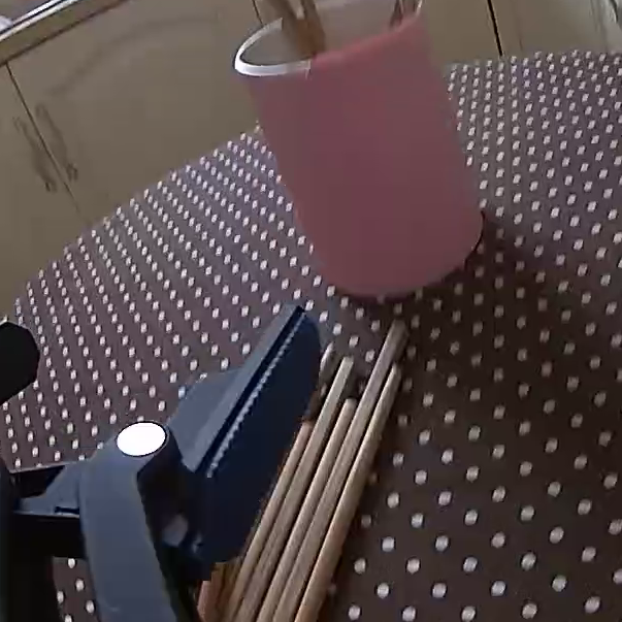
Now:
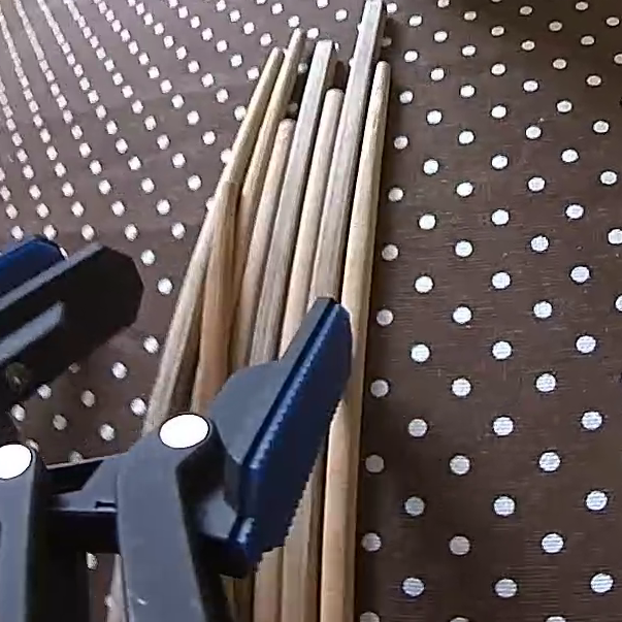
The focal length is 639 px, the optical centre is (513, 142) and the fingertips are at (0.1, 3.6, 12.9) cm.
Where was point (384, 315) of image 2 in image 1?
[356, 566]
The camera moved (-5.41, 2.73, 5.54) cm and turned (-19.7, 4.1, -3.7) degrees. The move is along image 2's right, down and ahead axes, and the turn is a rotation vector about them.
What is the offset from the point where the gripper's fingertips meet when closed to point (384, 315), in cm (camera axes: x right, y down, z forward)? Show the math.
Same point in image 1: (356, 566)
Lens distortion: too large to triangulate
Estimated depth ≈ 13.5 cm
Right of the camera ≈ -2.8 cm
Down from the camera ≈ 3.8 cm
Offset = (right, down, depth) - fingertips = (-2.8, 3.8, 13.5) - (0.1, 3.6, 12.9) = (-2.9, 0.2, 0.6) cm
Is that point where the fingertips would close? maybe
